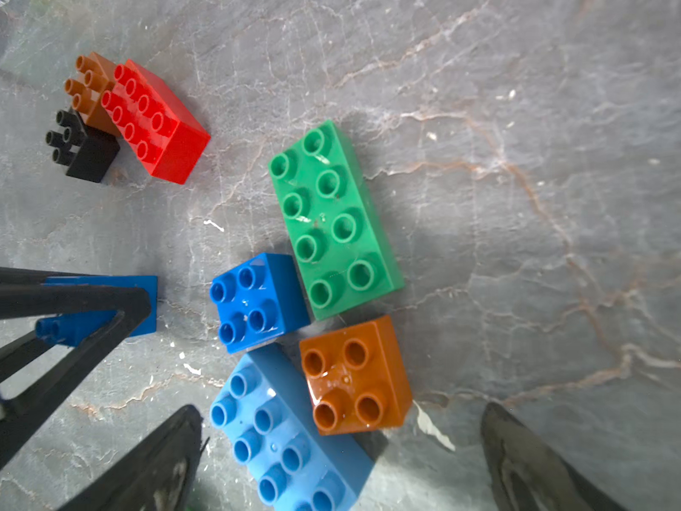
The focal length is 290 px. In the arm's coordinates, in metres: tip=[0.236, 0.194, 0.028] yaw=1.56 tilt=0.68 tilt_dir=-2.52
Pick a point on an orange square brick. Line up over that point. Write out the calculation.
Orange square brick: pixel (351, 359)
Where the gripper would land: (343, 417)
Gap right in the picture ≈ 0.003 m
Gap up in the picture ≈ 0.018 m
Picture right, in the arm's axes = (cos(yaw), sin(yaw)) = (cos(1.56), sin(1.56)) = (0.011, 1.000)
Picture up, in the arm's axes = (-sin(yaw), cos(yaw)) = (-1.000, 0.011)
Move = gap right × picture right + gap up × picture up = 0.003 × (0.011, 1.000) + 0.018 × (-1.000, 0.011) = (-0.018, 0.003) m
Target = tip + move = (0.236, 0.194) + (-0.018, 0.003) = (0.218, 0.197) m
Distance to move = √((-0.018)² + 0.003²) = 0.018 m
Lined up to begin with (within 0.02 m)? 0.018 < 0.02, so yes
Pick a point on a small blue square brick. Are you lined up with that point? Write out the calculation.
Small blue square brick: pixel (255, 293)
Where the gripper would land: (343, 417)
Gap right in the picture ≈ -0.041 m
Gap up in the picture ≈ 0.037 m
Picture right, in the arm's axes = (cos(yaw), sin(yaw)) = (cos(1.56), sin(1.56)) = (0.011, 1.000)
Picture up, in the arm's axes = (-sin(yaw), cos(yaw)) = (-1.000, 0.011)
Move = gap right × picture right + gap up × picture up = -0.041 × (0.011, 1.000) + 0.037 × (-1.000, 0.011) = (-0.037, -0.041) m
Target = tip + move = (0.236, 0.194) + (-0.037, -0.041) = (0.199, 0.153) m
Distance to move = √((-0.037)² + (-0.041)²) = 0.055 m
Lined up (within 0.02 m)? 0.055 ≥ 0.02, so no
